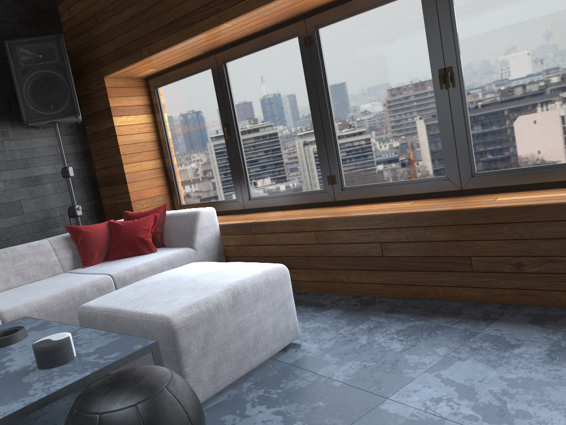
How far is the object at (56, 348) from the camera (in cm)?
172.4
